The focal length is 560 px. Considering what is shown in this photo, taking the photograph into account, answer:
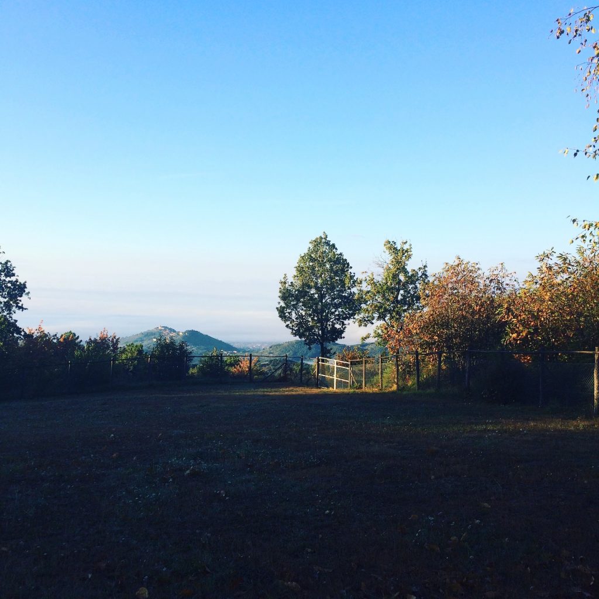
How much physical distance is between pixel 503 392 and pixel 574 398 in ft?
8.79

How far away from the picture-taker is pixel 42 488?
9.18m

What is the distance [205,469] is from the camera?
10.5m

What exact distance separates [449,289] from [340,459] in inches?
919

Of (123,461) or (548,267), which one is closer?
(123,461)

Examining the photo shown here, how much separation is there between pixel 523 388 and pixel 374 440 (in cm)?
997

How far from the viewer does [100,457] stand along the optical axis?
38.9 ft

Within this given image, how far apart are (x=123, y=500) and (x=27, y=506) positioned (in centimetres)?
134

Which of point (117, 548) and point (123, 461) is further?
point (123, 461)

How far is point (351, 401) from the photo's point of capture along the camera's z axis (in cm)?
2398

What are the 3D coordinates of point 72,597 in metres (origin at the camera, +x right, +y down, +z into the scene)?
(-2.14, 2.81, 5.25)

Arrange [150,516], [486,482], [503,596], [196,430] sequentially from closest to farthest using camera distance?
[503,596] < [150,516] < [486,482] < [196,430]

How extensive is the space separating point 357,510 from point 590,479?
4136 mm

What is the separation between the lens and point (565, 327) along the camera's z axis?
868 inches

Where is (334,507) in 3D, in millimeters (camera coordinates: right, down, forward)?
(505, 2970, 7965)

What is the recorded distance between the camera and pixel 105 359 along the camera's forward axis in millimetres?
35438

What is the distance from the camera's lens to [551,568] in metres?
5.77

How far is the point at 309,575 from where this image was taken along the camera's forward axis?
571 cm

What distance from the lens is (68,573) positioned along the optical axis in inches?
228

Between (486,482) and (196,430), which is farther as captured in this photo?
(196,430)

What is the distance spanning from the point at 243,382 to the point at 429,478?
1212 inches

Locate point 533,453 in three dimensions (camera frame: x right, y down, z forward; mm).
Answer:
(4775, 3130, 11367)

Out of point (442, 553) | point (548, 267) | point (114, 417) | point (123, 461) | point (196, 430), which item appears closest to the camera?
point (442, 553)
